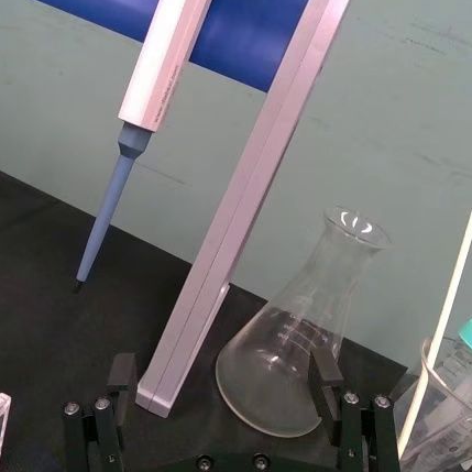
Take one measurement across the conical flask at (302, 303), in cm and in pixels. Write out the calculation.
Physical size ≈ 15.5 cm
Endpoints: (254, 426), (340, 207)
Apparent size = √((340 − 254)² + (426 − 207)²) = 235 px
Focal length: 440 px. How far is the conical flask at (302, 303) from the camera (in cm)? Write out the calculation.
Distance from the camera = focal length × physical size / apparent size = 440 × 15.5 / 235 = 29.0 cm
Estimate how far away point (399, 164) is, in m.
0.60
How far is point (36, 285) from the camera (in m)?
0.35
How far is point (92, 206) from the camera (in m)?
0.79
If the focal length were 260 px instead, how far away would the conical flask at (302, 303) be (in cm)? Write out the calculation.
Distance from the camera = focal length × physical size / apparent size = 260 × 15.5 / 235 = 17.1 cm
